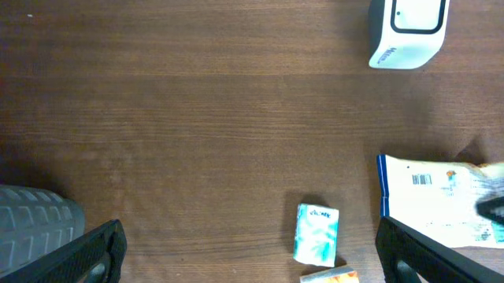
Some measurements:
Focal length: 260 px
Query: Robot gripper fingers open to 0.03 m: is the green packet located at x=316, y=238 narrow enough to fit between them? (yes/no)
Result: no
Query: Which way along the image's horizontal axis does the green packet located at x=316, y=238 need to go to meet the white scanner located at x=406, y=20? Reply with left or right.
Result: right
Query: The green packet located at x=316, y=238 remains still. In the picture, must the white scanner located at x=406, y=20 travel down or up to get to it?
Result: down
